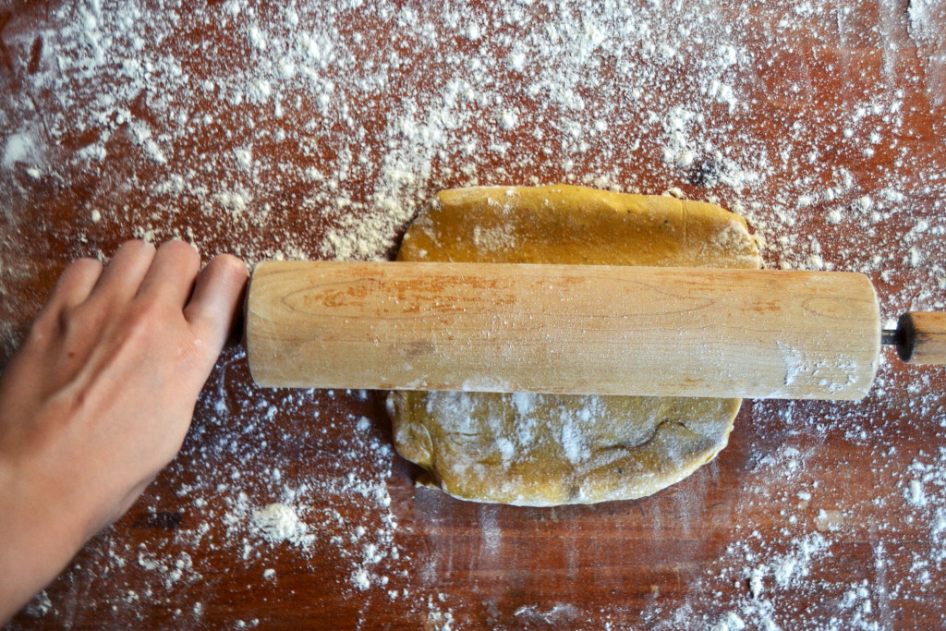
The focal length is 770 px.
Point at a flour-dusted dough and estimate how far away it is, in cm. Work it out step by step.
Location: (563, 424)
Edges: (524, 503), (606, 194)
Span in pixels = sqrt((606 - 524)^2 + (503 - 194)^2) = 320 px
Actual span ≈ 13.2 cm
Depth = focal length * actual span / span in pixels = 770 * 13.2 / 320 = 31.8 cm
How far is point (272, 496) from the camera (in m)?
0.334
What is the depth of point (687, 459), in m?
0.314
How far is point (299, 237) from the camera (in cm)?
33.5
